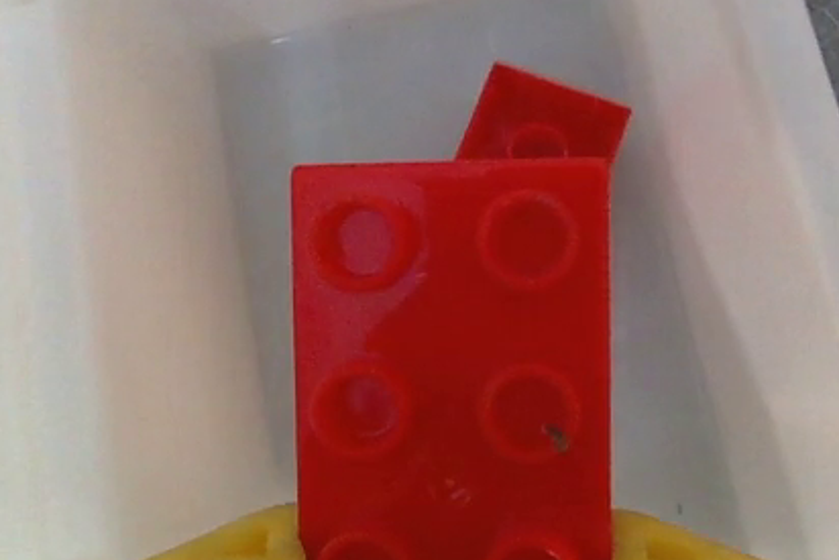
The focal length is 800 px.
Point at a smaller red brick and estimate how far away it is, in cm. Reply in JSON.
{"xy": [542, 115], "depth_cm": 17.1}
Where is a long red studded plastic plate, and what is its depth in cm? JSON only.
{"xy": [457, 383], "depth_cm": 7.5}
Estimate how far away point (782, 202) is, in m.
0.117
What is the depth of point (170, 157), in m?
0.156
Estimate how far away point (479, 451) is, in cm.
7.5
